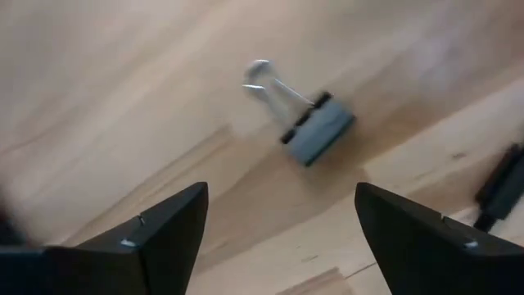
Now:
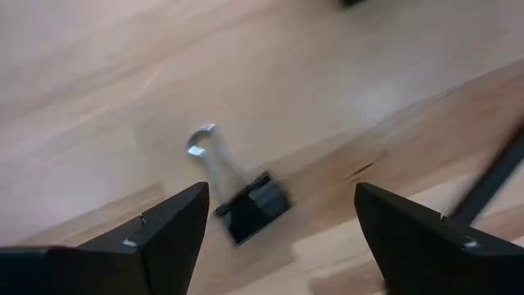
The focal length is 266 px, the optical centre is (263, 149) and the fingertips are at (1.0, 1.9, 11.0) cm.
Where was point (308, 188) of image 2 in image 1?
[371, 103]
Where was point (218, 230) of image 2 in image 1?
[285, 158]
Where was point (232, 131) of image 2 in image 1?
[284, 60]
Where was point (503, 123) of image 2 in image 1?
out of view
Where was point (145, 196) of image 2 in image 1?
[215, 140]
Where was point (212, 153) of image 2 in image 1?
[269, 85]
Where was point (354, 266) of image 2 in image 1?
[435, 181]
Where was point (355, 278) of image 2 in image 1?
[438, 193]
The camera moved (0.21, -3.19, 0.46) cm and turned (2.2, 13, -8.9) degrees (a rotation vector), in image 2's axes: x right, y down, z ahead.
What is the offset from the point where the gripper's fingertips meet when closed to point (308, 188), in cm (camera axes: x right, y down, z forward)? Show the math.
Same point in image 1: (371, 103)
Lens distortion: small
With the camera's turn undone = (371, 103) rotated by (-2.2, -13, 8.9) degrees = (310, 128)
Parallax in y = 128 - 188 = -60 px
Pixels from centre = 128 - 149 = -21 px
Depth = (focal length * move down - pixels from centre * move ahead) / parallax = (266 * (-3.19) - (-21) * 0.46) / (-60) = (-848.54 - (-9.66)) / (-60) = -838.88 / (-60) = 14.0 cm
Right of the camera = (x - centre x) * depth / focal length = (308 - 263) * 14.0 / 266 = 2.4 cm
Down from the camera = (y - centre y) * depth / focal length = (188 - 149) * 14.0 / 266 = 2.1 cm
From the fingertips = (right, down, depth) - fingertips = (2.4, 2.1, 14.0) - (1.0, 1.9, 11.0) = (1.4, 0.2, 3.0) cm
Between the fingers? no
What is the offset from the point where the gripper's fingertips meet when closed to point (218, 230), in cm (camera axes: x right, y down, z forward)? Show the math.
Same point in image 1: (285, 158)
Lens distortion: small
With the camera's turn undone = (285, 158) rotated by (-2.2, -13, 8.9) degrees = (222, 167)
Parallax in y = 167 - 230 = -63 px
Pixels from centre = 167 - 149 = 18 px
Depth = (focal length * move down - pixels from centre * move ahead) / parallax = (266 * (-3.19) - 18 * 0.46) / (-63) = (-848.54 - 8.28) / (-63) = -856.82 / (-63) = 13.6 cm
Right of the camera = (x - centre x) * depth / focal length = (218 - 263) * 13.6 / 266 = -2.3 cm
Down from the camera = (y - centre y) * depth / focal length = (230 - 149) * 13.6 / 266 = 4.1 cm
From the fingertips = (right, down, depth) - fingertips = (-2.3, 4.1, 13.6) - (1.0, 1.9, 11.0) = (-3.3, 2.2, 2.6) cm
Between the fingers? no
